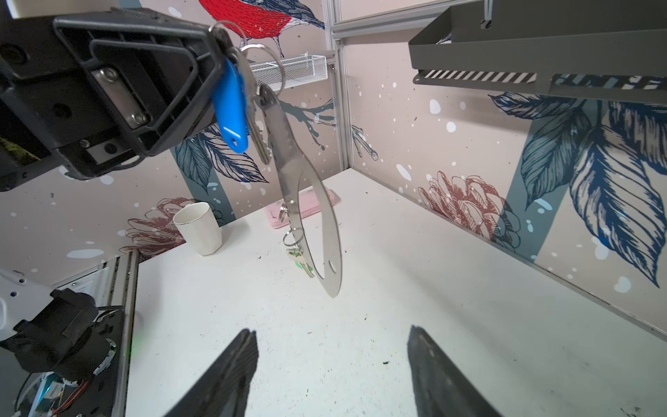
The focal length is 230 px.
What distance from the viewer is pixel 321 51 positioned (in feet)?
2.389

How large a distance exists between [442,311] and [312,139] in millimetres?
637

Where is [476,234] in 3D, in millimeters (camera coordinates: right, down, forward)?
(360, 66, 584)

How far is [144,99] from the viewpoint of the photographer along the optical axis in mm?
128

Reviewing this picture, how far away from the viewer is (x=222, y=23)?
1.896ft

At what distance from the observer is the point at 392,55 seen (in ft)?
1.981

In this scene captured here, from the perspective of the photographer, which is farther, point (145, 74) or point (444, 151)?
point (444, 151)

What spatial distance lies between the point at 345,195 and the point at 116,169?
0.636 metres

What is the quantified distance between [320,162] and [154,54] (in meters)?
0.777

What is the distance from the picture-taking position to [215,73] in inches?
4.18

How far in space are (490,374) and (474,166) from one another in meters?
0.382

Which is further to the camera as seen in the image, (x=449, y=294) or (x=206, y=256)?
(x=206, y=256)

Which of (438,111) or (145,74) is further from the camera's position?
(438,111)

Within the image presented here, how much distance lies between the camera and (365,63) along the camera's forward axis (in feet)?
2.240

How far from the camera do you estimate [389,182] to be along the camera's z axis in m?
0.791

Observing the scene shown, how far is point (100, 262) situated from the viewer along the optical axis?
0.638 meters

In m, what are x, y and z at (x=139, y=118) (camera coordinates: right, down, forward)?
(-0.108, -0.046, 0.132)
